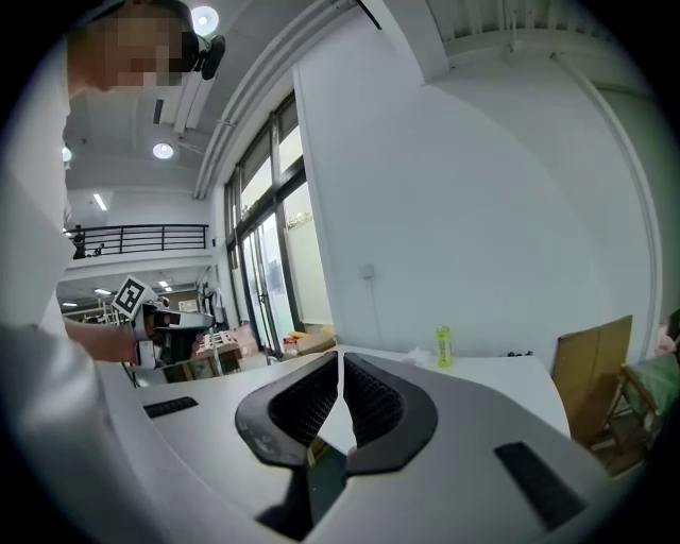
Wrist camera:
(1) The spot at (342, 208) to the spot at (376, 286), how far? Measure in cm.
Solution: Close to 58.5 cm.
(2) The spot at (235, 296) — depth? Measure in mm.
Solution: Around 3381 mm.
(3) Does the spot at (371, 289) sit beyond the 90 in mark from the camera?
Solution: No.
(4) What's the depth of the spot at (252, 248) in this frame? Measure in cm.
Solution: It's about 258.5 cm away.
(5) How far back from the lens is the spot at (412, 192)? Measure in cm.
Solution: Roughly 80.7 cm from the viewpoint.
